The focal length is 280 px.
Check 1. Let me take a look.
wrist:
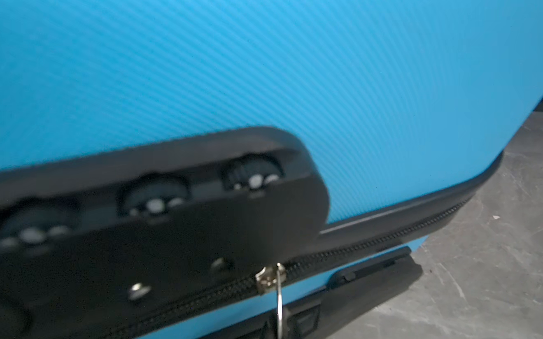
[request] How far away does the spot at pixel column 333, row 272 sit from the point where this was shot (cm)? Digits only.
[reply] 11
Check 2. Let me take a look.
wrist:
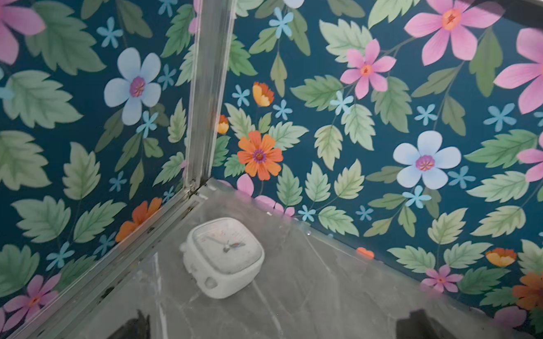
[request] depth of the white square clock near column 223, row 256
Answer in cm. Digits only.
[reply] 36
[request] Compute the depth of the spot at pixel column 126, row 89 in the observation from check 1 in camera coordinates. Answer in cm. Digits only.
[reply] 5
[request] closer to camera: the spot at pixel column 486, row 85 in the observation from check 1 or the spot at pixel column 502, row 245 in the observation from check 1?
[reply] spot at pixel column 486, row 85 in the observation from check 1
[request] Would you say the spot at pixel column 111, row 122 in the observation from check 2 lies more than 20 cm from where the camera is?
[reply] yes
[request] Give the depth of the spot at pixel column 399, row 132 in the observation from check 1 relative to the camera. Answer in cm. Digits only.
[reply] 7
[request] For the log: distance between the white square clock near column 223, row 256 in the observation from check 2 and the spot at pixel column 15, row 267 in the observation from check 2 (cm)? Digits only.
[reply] 21
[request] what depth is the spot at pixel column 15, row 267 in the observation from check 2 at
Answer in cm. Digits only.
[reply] 29
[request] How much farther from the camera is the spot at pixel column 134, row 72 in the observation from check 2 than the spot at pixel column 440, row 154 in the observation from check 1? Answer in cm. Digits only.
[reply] 26
